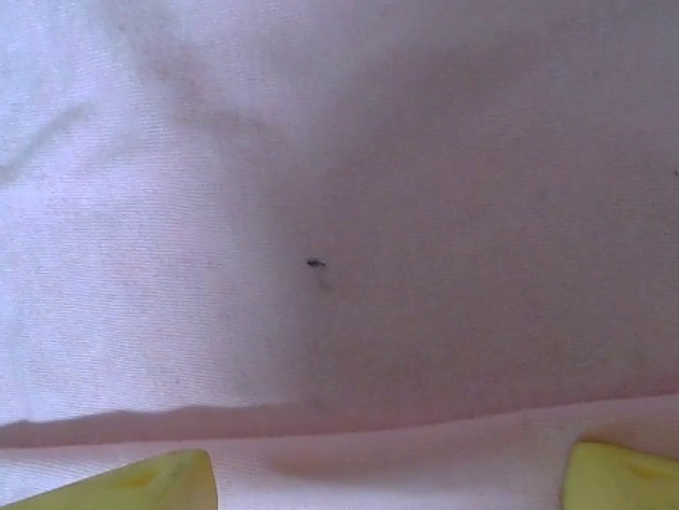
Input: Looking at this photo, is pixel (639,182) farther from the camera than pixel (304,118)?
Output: no
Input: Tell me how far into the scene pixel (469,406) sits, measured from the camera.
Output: approx. 98 millimetres
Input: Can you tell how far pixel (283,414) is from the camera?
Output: approx. 113 millimetres
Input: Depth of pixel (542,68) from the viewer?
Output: approx. 86 millimetres
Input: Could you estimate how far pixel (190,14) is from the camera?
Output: approx. 109 millimetres
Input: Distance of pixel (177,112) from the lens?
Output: approx. 113 millimetres
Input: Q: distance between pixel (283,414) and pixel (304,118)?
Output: approx. 56 millimetres
